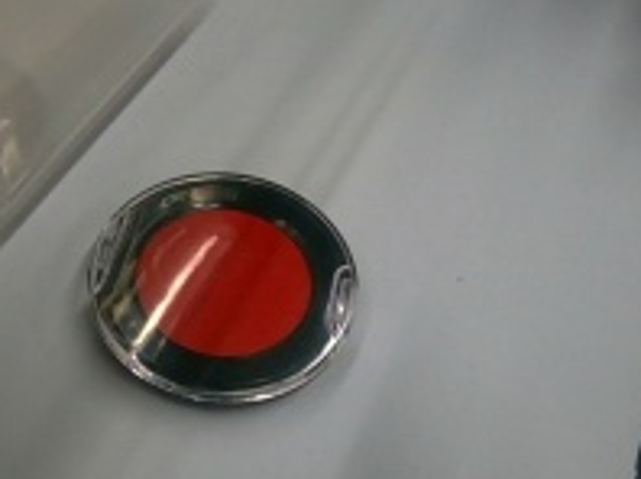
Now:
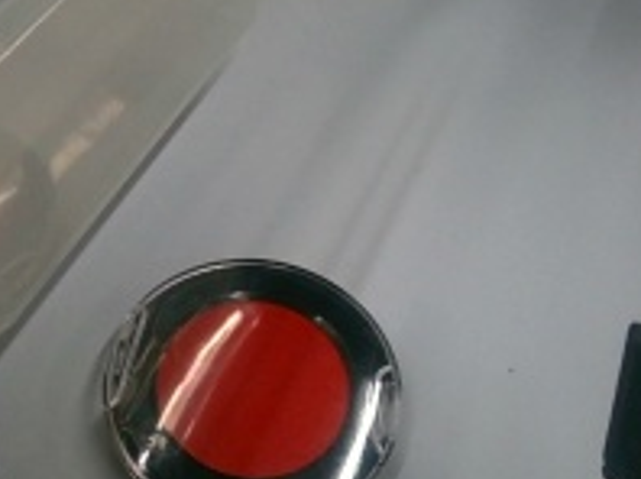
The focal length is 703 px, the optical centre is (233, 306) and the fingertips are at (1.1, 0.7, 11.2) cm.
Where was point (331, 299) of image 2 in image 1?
[298, 210]
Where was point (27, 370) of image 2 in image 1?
[22, 261]
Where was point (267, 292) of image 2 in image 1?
[240, 203]
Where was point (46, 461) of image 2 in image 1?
[35, 342]
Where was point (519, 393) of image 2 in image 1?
[466, 295]
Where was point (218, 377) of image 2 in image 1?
[192, 273]
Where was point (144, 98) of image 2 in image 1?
[131, 34]
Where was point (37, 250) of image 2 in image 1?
[32, 159]
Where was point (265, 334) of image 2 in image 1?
[235, 238]
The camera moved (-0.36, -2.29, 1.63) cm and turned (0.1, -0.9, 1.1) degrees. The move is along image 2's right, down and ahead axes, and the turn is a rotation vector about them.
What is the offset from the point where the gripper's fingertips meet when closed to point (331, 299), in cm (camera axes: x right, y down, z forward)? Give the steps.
In image 1: (298, 210)
Lens distortion: small
Without the rotation = (298, 210) rotated by (-0.1, 0.9, -1.1) degrees = (307, 210)
Parallax in y = 210 - 299 = -89 px
Pixels from centre = 210 - 306 = -96 px
Depth = (focal length * move down - pixels from centre * move ahead) / parallax = (703 * (-2.29) - (-96) * 1.63) / (-89) = (-1609.87 - (-156.48)) / (-89) = -1453.39 / (-89) = 16.3 cm
Right of the camera = (x - centre x) * depth / focal length = (331 - 233) * 16.3 / 703 = 2.3 cm
Down from the camera = (y - centre y) * depth / focal length = (299 - 306) * 16.3 / 703 = -0.2 cm
Offset = (right, down, depth) - fingertips = (2.3, -0.2, 16.3) - (1.1, 0.7, 11.2) = (1.2, -0.9, 5.1) cm
If I closed now, would that point be between the fingertips? no
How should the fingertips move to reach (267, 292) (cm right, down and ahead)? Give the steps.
In image 1: (240, 203)
Lens distortion: small
Without the rotation = (240, 203) rotated by (-0.1, 0.9, -1.1) degrees = (249, 204)
Parallax in y = 204 - 292 = -88 px
Pixels from centre = 204 - 306 = -102 px
Depth = (focal length * move down - pixels from centre * move ahead) / parallax = (703 * (-2.29) - (-102) * 1.63) / (-88) = (-1609.87 - (-166.26)) / (-88) = -1443.61 / (-88) = 16.4 cm
Right of the camera = (x - centre x) * depth / focal length = (267 - 233) * 16.4 / 703 = 0.8 cm
Down from the camera = (y - centre y) * depth / focal length = (292 - 306) * 16.4 / 703 = -0.3 cm
Offset = (right, down, depth) - fingertips = (0.8, -0.3, 16.4) - (1.1, 0.7, 11.2) = (-0.3, -1.0, 5.2) cm
If I closed now, would that point be between the fingertips? no
